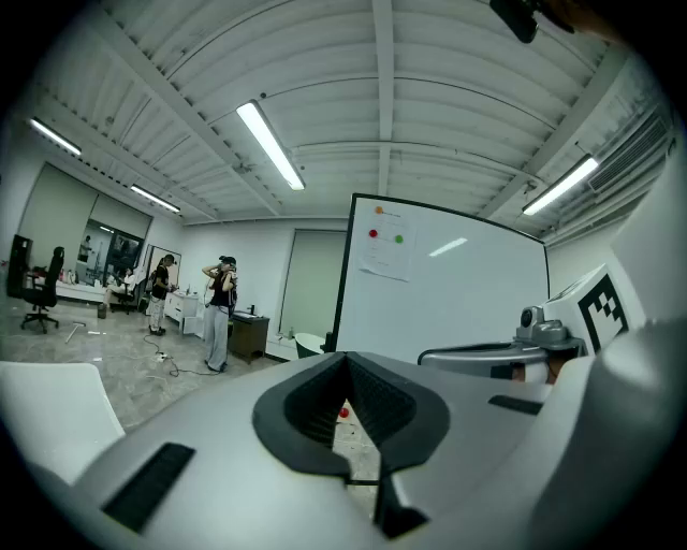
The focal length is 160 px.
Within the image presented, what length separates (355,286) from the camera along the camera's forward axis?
614 mm

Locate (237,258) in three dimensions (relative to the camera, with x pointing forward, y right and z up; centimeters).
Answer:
(328.8, -241.1, 37.5)

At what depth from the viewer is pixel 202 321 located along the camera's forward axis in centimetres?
287.7

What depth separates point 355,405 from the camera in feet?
0.281

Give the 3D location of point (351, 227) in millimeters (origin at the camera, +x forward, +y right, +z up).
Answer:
(655, 31, 198)

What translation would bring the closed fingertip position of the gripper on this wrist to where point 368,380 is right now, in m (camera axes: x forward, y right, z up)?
(-0.030, 0.006, -0.005)

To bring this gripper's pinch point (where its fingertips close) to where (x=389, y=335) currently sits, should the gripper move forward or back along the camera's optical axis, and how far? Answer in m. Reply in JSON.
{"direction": "forward", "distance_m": 0.469}

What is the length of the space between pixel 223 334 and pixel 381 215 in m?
2.511

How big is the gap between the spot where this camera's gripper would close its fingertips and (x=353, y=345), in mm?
515

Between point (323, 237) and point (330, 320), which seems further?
point (323, 237)

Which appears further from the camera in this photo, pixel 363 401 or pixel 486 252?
pixel 486 252

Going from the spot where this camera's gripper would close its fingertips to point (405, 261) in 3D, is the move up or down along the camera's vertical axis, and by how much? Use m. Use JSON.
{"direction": "up", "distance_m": 0.106}

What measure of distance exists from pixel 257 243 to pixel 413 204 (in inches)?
136.72

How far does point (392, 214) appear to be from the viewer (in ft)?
2.168

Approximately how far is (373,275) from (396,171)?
193.2cm

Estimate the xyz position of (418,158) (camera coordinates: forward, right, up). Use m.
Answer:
(1.581, 0.874, 1.380)

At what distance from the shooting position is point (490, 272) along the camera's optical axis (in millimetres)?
605

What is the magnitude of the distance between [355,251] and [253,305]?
3.089 metres

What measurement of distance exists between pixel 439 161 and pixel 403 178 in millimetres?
544

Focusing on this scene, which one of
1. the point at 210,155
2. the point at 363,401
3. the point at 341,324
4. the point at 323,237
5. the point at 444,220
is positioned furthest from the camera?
the point at 323,237

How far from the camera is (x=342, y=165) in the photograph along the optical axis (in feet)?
6.309

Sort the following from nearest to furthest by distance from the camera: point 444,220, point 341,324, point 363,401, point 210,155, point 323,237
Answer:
point 363,401 → point 341,324 → point 444,220 → point 210,155 → point 323,237

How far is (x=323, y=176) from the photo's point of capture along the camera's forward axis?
2.171m

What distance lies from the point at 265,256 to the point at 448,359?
359.4cm

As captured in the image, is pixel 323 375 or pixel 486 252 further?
pixel 486 252

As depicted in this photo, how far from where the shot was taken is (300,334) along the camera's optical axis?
8.079 feet

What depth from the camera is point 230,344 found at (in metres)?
2.511
